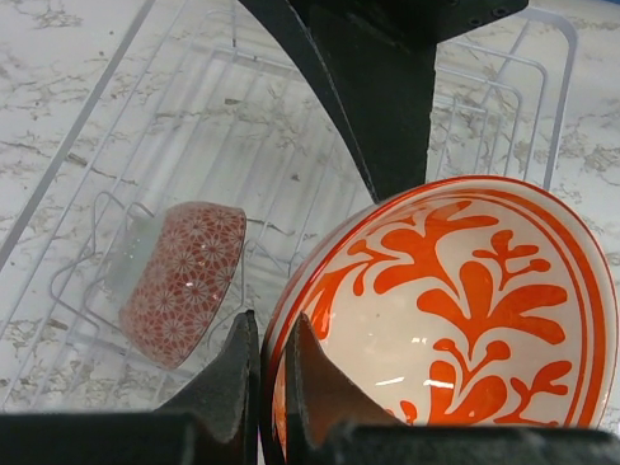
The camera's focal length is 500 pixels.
I'm trying to tell which is farther from the camera, the spot at pixel 532,202 or the spot at pixel 306,414.
The more distant is the spot at pixel 532,202.
Is the spot at pixel 153,310 or the spot at pixel 71,27 the nearer one?
The nearer one is the spot at pixel 153,310.
How distant is the spot at pixel 277,273 from the spot at pixel 109,187? A rough figure will do.
17 cm
Of the spot at pixel 109,187 and the spot at pixel 164,327, which lies nearer to the camera?
The spot at pixel 164,327 is closer.
How far away does the spot at pixel 277,273 sit from the point where this was shot? A rough figure will do.
The spot at pixel 277,273 sits about 41 cm away.
Determine the distance from the spot at pixel 306,414 to the spot at pixel 164,327. A rough figure will do.
roughly 22 cm
